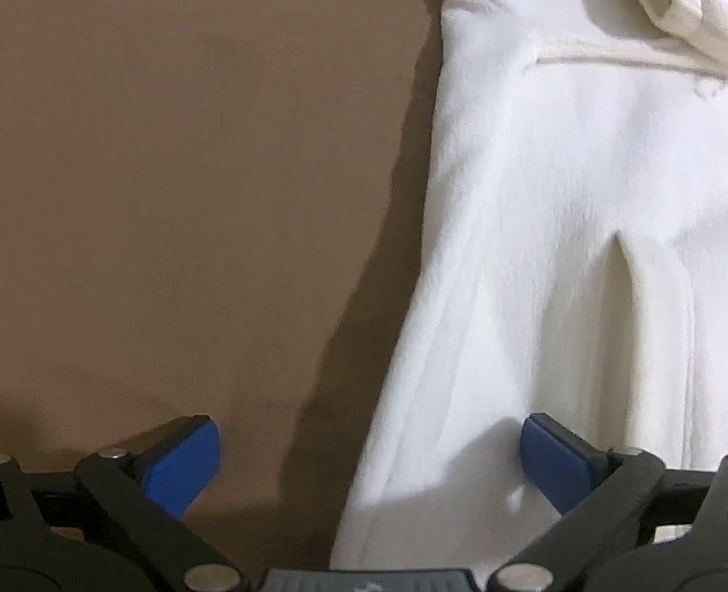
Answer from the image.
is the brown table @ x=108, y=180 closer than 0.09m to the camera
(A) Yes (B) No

(B) No

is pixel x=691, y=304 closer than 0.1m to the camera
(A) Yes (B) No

(B) No

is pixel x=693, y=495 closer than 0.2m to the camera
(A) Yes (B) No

(A) Yes

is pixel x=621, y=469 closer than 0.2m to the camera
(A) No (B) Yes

(B) Yes

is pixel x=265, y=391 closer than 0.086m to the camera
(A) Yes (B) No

(B) No

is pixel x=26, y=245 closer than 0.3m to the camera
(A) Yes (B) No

(A) Yes

